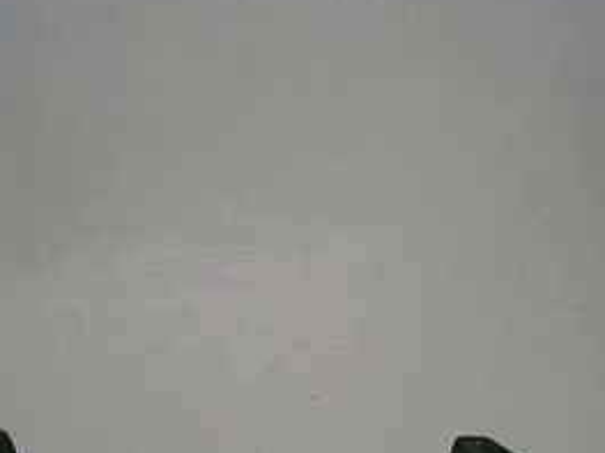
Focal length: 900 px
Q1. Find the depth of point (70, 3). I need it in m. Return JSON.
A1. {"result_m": 0.393}

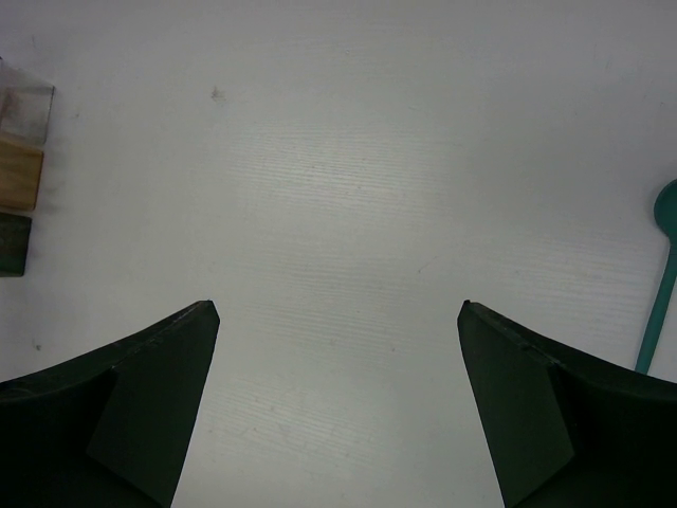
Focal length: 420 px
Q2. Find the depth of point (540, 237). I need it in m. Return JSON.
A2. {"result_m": 0.318}

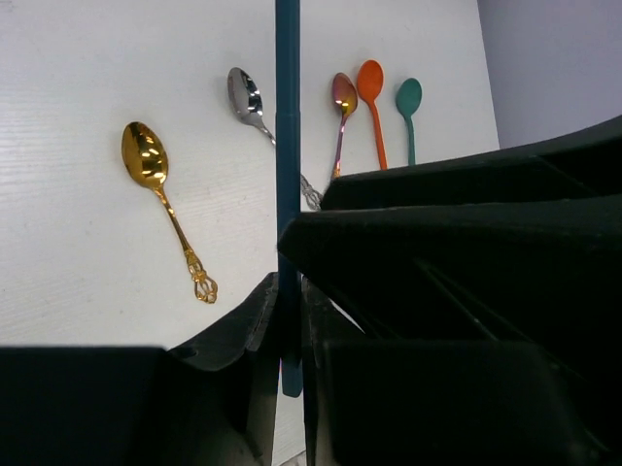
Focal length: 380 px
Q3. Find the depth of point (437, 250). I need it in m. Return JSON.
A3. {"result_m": 0.078}

